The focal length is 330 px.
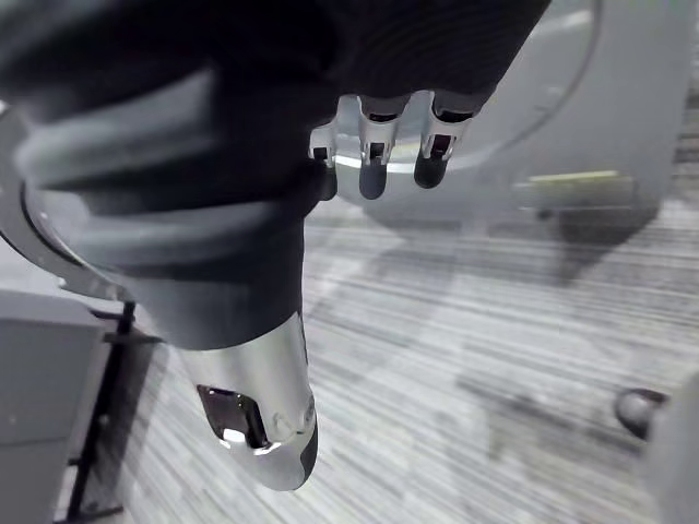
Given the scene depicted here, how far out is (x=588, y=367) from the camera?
48.8cm

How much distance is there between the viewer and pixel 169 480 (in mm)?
1121

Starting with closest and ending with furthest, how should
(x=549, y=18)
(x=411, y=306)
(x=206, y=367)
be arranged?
1. (x=206, y=367)
2. (x=549, y=18)
3. (x=411, y=306)

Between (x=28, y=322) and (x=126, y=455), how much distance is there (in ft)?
2.332

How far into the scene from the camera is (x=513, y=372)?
548mm

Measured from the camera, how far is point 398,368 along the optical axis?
0.679 meters

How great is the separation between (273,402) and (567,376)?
56.2 centimetres

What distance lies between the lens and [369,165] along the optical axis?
16.2 centimetres

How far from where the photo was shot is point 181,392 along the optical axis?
1175 mm

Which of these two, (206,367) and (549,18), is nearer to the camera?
(206,367)

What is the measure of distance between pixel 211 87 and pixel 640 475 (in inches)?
25.15

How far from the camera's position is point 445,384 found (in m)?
0.614

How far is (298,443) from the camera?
106 mm

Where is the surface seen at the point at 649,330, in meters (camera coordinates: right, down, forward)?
(0.426, 0.078, 0.452)

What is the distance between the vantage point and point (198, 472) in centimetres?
103.2

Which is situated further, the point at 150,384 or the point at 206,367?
the point at 150,384

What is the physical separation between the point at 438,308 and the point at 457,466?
0.911ft

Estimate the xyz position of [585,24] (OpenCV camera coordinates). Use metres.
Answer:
(0.167, -0.169, 0.222)

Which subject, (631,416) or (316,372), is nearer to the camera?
(631,416)

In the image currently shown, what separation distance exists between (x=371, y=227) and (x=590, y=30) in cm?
57.5

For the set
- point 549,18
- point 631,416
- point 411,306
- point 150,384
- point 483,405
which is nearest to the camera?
point 549,18

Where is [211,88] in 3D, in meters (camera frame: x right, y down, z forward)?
(-0.015, -0.021, 0.038)

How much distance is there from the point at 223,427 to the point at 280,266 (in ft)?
0.199
